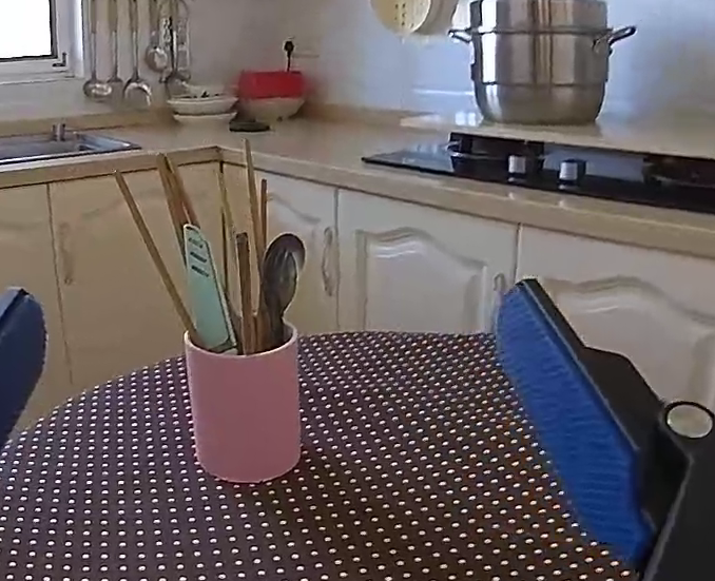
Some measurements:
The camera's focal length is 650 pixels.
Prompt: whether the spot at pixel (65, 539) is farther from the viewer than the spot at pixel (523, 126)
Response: No.

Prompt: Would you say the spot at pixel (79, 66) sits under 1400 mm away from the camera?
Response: No.

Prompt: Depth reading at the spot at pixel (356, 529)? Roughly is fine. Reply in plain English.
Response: Depth: 430 mm.

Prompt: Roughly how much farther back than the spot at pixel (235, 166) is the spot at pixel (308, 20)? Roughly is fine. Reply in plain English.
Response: 523 mm, approximately.

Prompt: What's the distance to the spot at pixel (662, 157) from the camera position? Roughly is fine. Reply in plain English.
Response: 1074 mm from the camera.

